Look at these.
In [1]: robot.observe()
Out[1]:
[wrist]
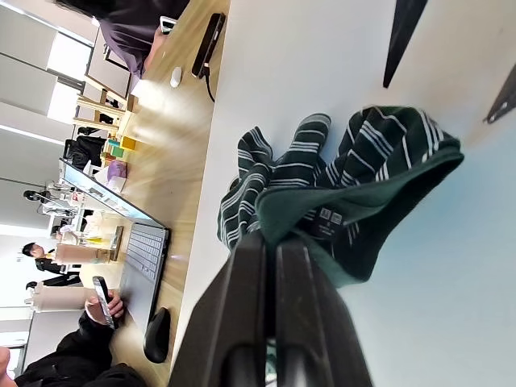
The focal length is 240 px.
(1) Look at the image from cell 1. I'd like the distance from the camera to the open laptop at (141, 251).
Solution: 64.6 cm.
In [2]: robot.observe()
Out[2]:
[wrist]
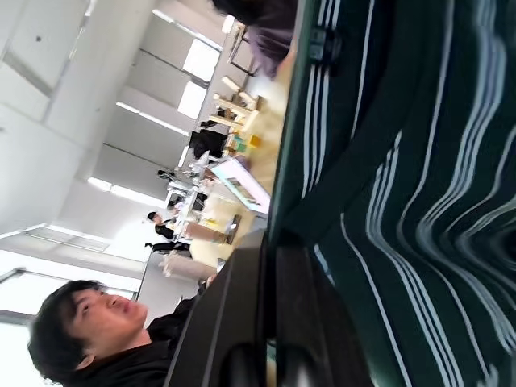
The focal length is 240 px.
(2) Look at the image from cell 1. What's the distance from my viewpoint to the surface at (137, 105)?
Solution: 107.5 cm.
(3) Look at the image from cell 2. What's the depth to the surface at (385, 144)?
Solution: 13.4 cm.
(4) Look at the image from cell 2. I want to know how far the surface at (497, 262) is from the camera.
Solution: 17.6 cm.
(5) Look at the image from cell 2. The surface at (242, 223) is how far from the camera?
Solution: 92.6 cm.
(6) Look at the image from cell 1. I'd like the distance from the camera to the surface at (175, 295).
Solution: 46.9 cm.
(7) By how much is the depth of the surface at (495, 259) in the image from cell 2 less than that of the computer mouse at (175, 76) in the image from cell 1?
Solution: 51.1 cm.
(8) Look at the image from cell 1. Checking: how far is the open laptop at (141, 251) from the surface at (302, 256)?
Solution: 67.2 cm.
